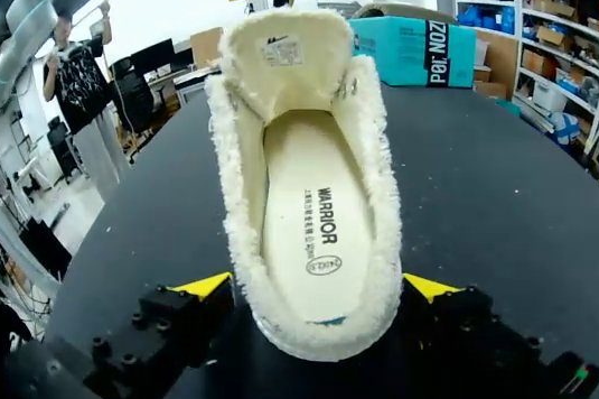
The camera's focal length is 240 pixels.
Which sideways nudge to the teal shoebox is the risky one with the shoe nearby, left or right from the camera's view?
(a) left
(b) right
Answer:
a
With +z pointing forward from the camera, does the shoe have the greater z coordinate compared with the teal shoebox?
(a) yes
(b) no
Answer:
b
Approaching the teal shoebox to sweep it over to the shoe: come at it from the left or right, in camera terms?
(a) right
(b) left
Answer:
a
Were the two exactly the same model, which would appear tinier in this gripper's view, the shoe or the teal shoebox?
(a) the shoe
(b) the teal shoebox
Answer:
b
